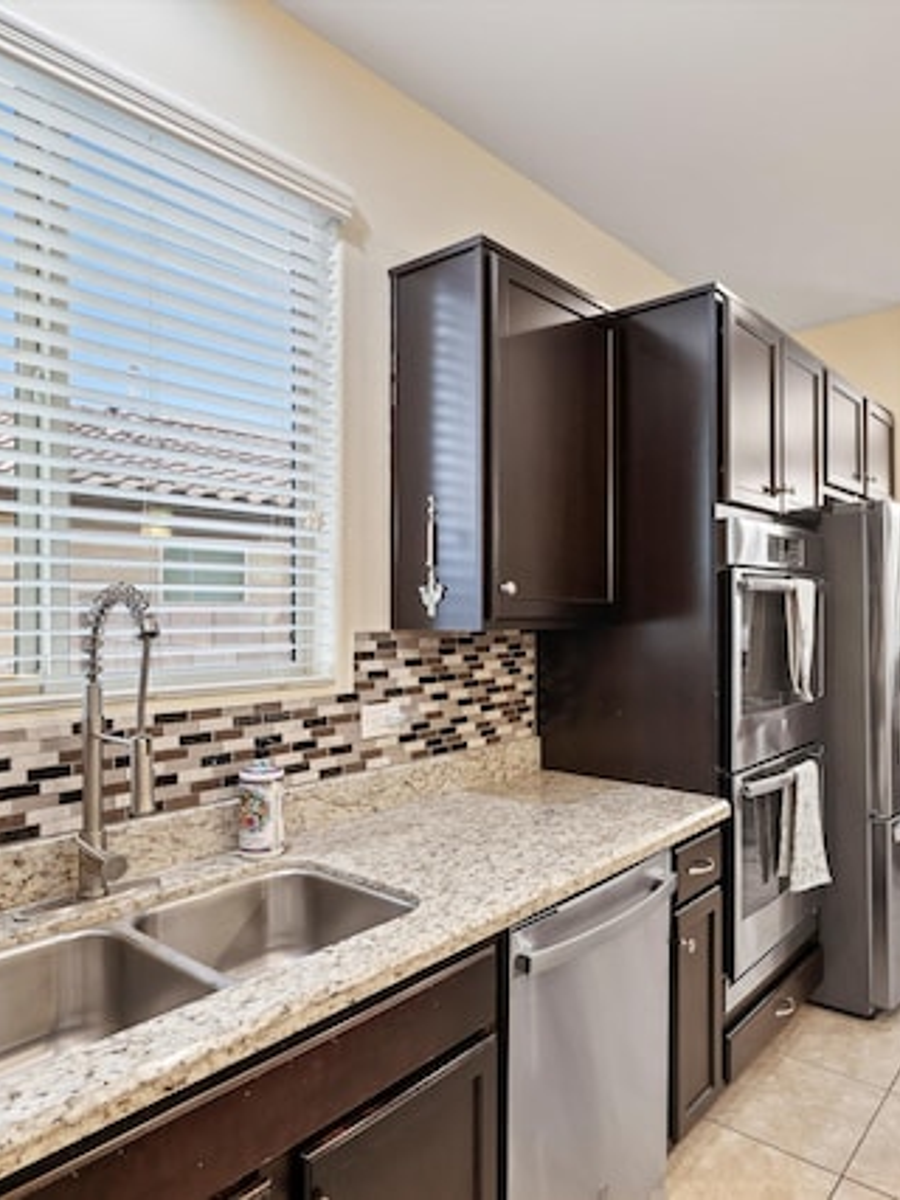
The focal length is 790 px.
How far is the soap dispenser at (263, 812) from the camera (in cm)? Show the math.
Endpoints: (261, 757), (260, 855)
Real size: about 19.7 cm
Apparent size = sqrt((261 - 260)^2 + (855 - 757)^2) = 98 px
Depth = focal length * real size / apparent size = 790 * 19.7 / 98 = 158.8 cm
